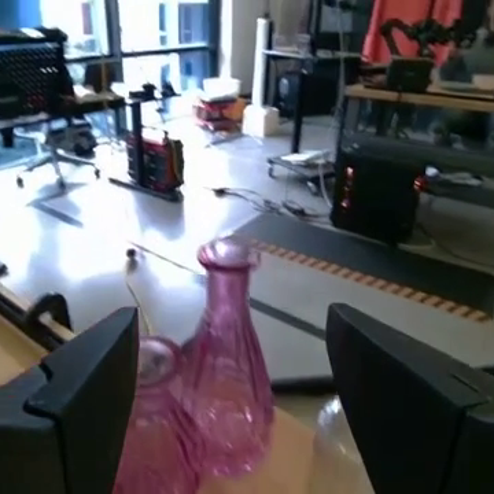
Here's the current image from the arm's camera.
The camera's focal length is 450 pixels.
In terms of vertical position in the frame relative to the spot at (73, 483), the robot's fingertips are further up.
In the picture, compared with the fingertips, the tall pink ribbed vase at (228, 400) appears lower.
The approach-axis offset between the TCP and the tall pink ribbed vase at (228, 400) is 11.9 cm.
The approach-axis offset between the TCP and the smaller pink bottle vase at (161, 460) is 7.4 cm.
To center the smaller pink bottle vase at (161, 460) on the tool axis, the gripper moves 2.7 cm to the left and 12.2 cm down.
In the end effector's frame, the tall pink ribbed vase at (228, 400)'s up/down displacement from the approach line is 12.1 cm down.
